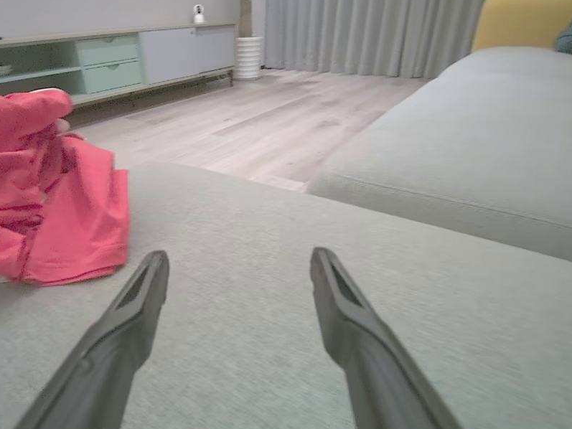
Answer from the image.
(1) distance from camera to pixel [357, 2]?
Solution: 3.476 meters
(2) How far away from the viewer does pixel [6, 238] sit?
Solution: 0.238 meters
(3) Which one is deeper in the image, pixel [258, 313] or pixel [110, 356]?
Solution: Pixel [258, 313]
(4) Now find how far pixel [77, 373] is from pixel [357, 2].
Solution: 4.012 meters
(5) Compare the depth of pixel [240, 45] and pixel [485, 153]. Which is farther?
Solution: Pixel [240, 45]
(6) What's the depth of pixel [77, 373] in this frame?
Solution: 0.063 meters
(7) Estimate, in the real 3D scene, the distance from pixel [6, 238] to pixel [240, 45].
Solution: 3.417 meters
